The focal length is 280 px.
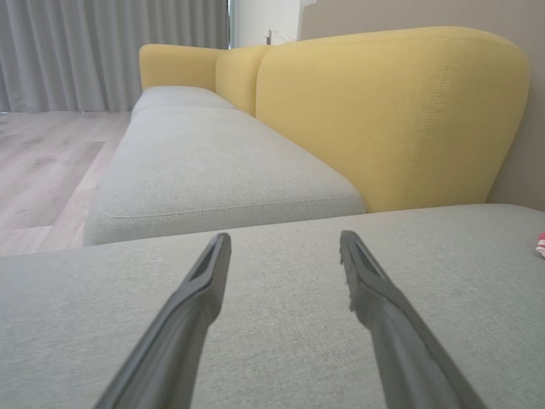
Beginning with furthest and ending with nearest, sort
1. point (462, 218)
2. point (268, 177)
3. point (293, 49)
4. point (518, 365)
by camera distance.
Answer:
1. point (293, 49)
2. point (268, 177)
3. point (462, 218)
4. point (518, 365)

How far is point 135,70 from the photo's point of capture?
122.20 inches

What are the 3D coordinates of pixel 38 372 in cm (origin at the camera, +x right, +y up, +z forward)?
(-15.2, -10.9, 17.4)

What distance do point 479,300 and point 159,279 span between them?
303 mm

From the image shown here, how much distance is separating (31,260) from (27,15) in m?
3.629

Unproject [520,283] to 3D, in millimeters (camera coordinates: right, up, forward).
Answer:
(263, -84, 273)

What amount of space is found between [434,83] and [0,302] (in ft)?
2.229

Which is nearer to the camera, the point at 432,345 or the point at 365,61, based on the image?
the point at 432,345

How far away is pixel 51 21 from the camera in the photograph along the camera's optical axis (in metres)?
2.692

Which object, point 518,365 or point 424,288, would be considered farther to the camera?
point 424,288

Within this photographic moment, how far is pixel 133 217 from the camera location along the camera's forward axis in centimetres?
46.0

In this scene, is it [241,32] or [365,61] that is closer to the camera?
[365,61]

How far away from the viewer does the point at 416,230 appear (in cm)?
37.7

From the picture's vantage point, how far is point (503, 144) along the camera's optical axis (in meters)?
0.592

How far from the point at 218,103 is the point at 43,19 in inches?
95.40

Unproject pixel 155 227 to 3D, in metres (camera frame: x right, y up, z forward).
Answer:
(-0.192, -0.038, 0.462)

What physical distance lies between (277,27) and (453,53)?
5.689 feet

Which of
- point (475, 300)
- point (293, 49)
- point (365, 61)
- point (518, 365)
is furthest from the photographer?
point (293, 49)

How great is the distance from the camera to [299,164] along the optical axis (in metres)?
0.675

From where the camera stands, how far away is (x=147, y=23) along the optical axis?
2.973m

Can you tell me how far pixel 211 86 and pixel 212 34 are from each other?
1117mm

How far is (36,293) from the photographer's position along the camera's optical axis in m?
0.243

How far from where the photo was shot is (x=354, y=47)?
2.390 ft
